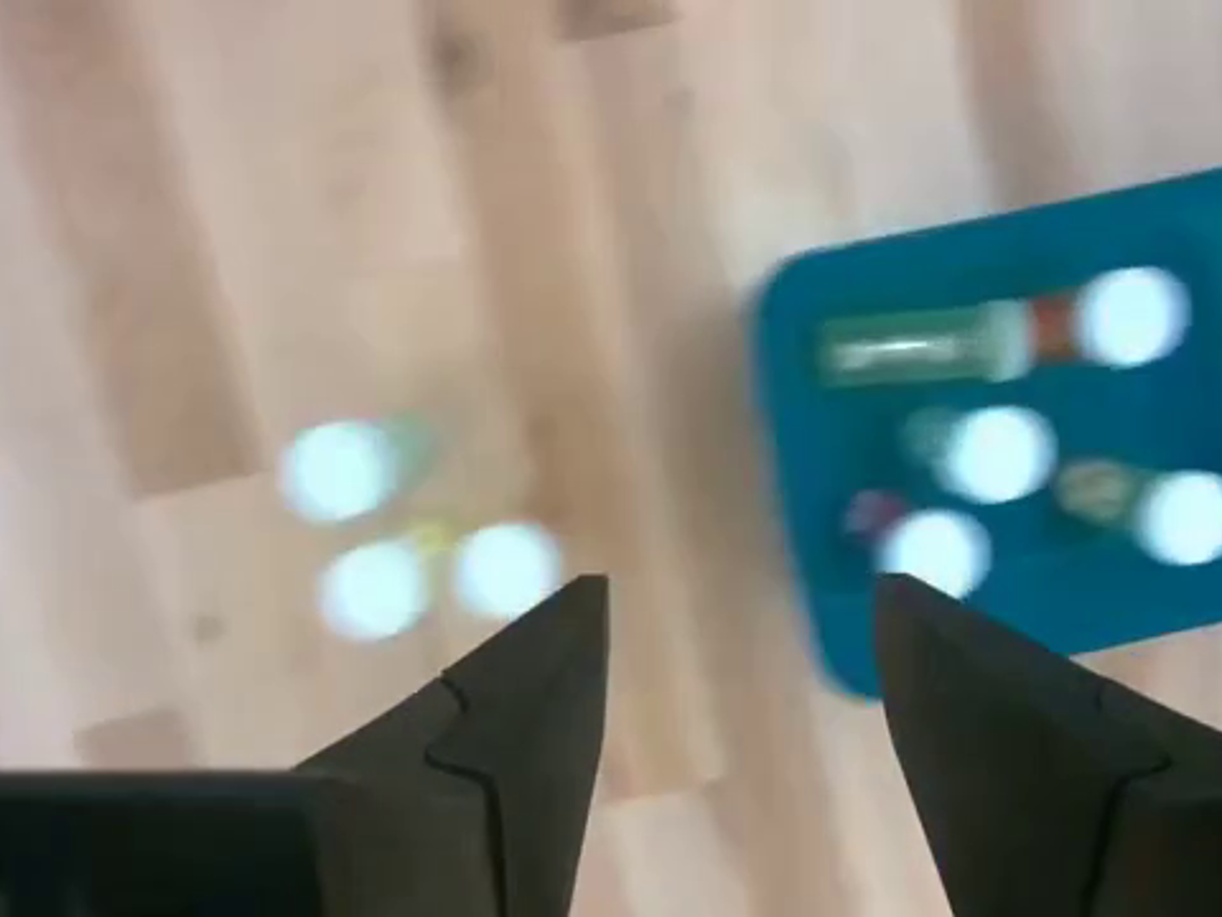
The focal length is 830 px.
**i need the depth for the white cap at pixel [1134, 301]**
about 22.6 cm

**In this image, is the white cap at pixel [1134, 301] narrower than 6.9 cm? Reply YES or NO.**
YES

